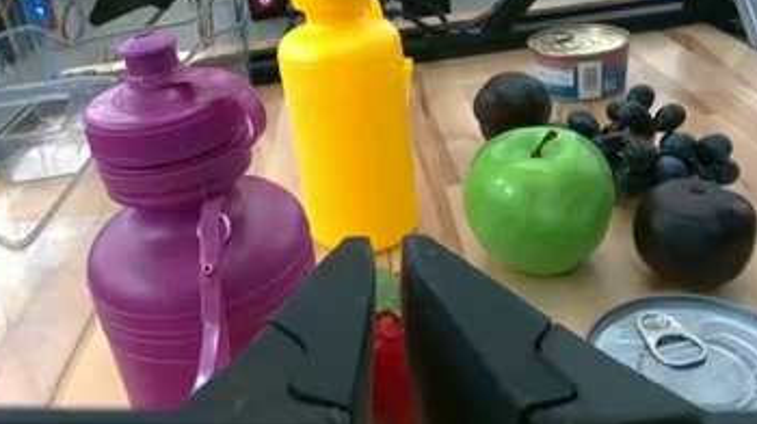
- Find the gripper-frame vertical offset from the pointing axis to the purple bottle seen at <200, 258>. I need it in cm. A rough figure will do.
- 4 centimetres down
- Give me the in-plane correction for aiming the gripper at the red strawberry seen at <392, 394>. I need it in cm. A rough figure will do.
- 2 centimetres to the right / 14 centimetres down
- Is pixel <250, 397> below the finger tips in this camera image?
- yes
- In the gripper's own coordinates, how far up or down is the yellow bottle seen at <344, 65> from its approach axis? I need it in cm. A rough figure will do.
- 4 centimetres down
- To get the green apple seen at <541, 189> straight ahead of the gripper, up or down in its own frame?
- down
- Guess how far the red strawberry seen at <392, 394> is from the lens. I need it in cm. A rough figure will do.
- around 29 centimetres
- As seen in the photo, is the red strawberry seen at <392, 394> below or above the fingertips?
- below
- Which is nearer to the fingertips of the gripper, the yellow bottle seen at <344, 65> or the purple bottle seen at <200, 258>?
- the purple bottle
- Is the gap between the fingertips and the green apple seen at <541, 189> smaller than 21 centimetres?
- no
